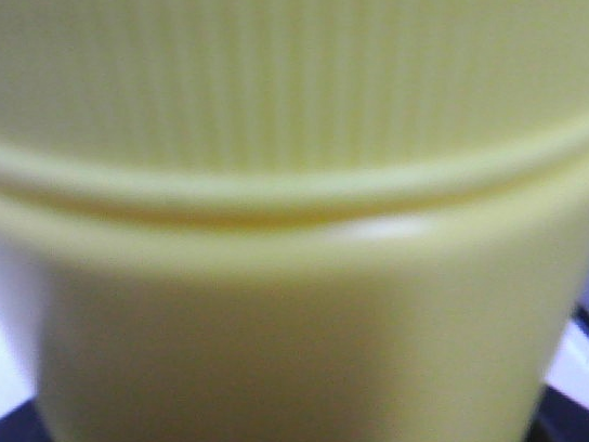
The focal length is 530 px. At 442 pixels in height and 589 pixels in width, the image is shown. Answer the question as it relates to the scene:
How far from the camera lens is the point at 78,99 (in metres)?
0.071

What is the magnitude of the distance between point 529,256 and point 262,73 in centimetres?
9.1

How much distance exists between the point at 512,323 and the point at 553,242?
44mm

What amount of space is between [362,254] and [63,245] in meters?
0.038

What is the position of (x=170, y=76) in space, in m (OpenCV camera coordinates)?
(-0.016, -0.019, 0.069)

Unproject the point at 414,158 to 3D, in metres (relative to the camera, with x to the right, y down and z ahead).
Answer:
(0.021, -0.011, 0.094)

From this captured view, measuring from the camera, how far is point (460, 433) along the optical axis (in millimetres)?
71

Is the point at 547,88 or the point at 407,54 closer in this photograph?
the point at 407,54

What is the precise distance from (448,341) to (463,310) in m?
0.012

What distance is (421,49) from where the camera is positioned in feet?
0.283

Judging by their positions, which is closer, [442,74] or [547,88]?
[442,74]

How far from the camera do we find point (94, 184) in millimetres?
72

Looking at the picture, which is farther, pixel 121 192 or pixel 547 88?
pixel 547 88

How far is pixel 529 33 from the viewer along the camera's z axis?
101 millimetres

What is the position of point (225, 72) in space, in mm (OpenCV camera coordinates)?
(-9, -20, 70)

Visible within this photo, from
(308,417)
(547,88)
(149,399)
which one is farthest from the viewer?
(547,88)

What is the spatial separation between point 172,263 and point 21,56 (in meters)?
0.038

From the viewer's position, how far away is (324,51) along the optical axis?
2.98 inches

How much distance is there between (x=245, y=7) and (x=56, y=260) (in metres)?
0.039

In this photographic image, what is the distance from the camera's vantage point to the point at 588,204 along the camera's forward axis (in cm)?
16.1

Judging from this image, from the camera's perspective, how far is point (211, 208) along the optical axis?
0.068m

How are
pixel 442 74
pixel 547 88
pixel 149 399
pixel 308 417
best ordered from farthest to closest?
pixel 547 88
pixel 442 74
pixel 149 399
pixel 308 417

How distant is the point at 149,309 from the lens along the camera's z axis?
53 mm
